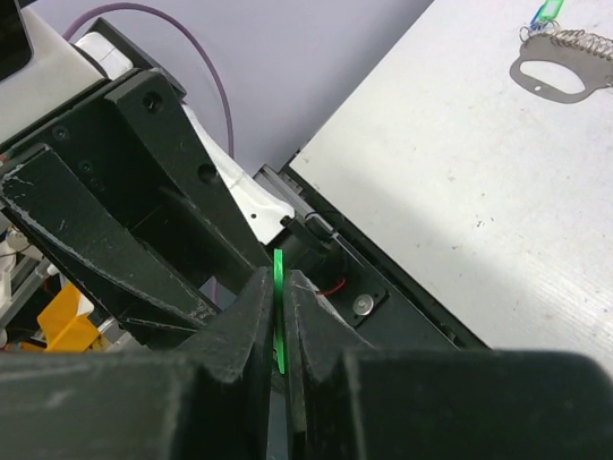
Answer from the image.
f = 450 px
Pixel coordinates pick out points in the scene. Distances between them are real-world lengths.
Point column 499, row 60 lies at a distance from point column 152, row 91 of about 648 mm.
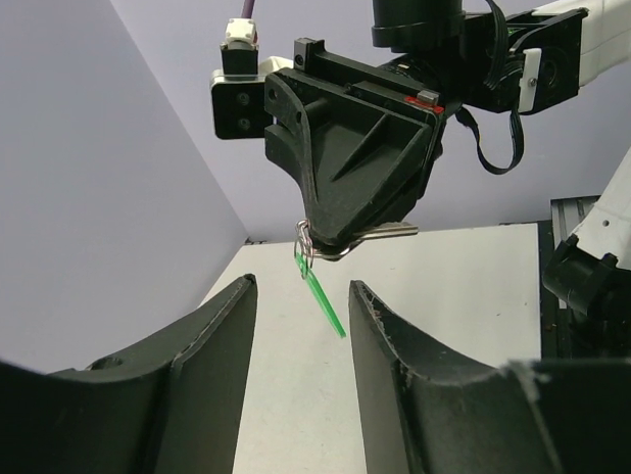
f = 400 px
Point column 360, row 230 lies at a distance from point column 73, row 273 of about 700 mm.
